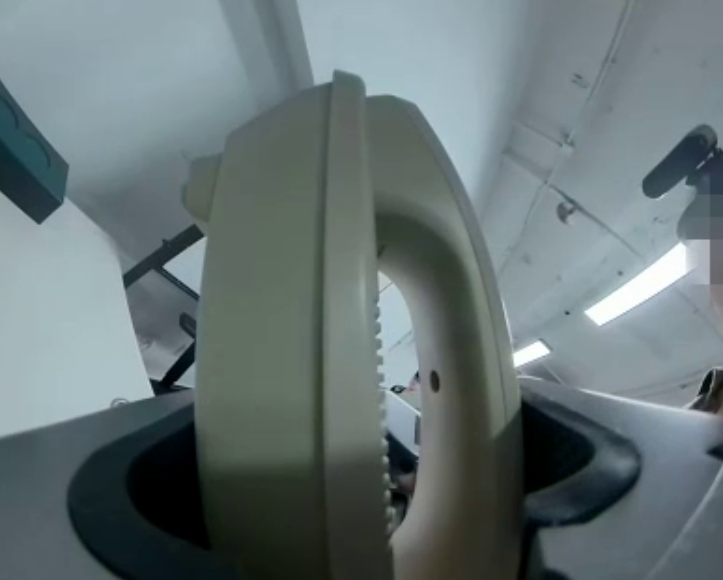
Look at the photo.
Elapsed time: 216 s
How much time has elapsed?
216 s
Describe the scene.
A beige telephone with a handset fills the middle of the view, between dark gripper parts at the lower left and right. Behind it is an indoor room with a white ceiling, pipes and bright strip lights. Part of a person seems to be visible at the right edge.
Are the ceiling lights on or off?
The ceiling lights are on.
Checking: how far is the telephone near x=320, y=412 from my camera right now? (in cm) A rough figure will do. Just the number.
6
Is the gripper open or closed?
The gripper is open, with its fingers apart on either side of the beige object.
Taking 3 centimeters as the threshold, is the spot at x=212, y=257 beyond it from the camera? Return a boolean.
true
